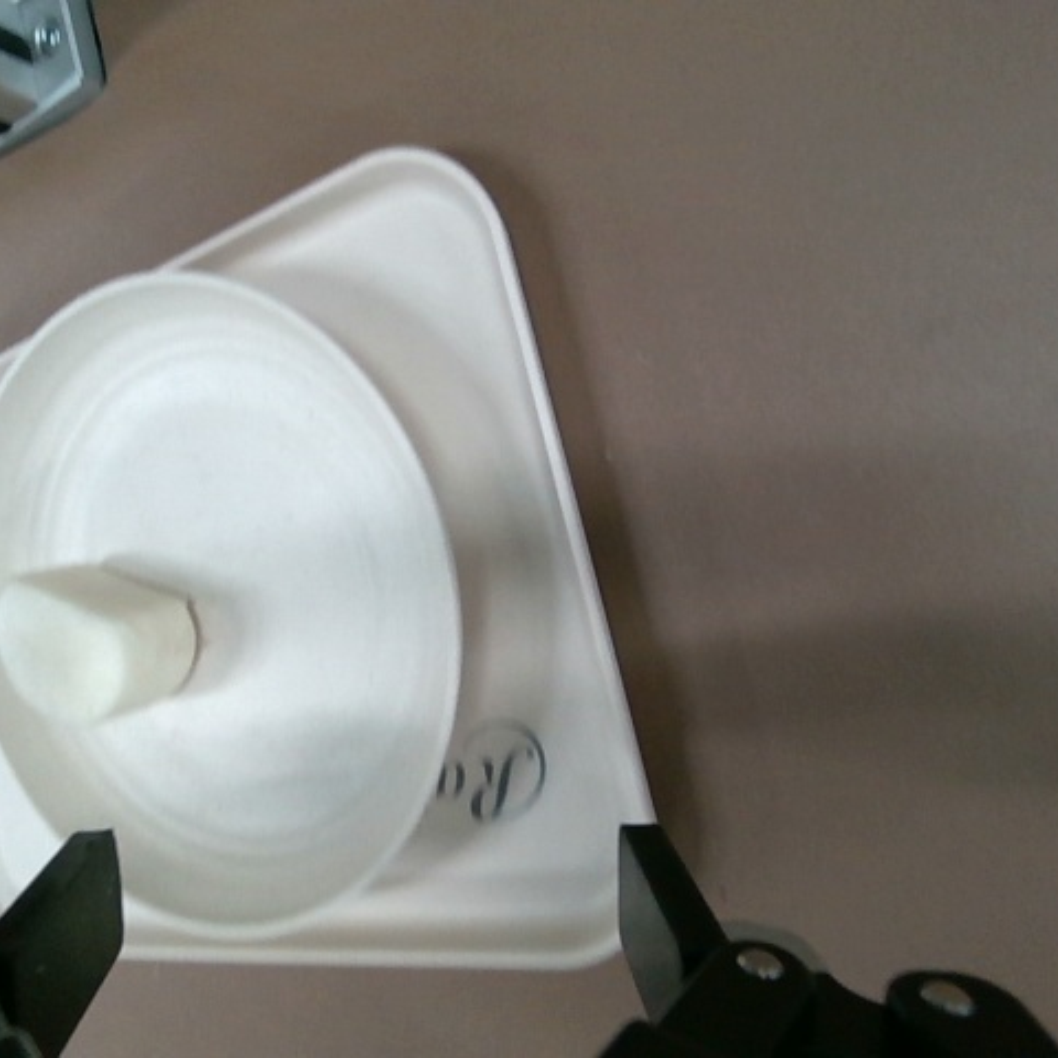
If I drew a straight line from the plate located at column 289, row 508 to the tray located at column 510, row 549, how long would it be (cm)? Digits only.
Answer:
7.4
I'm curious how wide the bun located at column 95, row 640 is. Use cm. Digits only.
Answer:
6.2
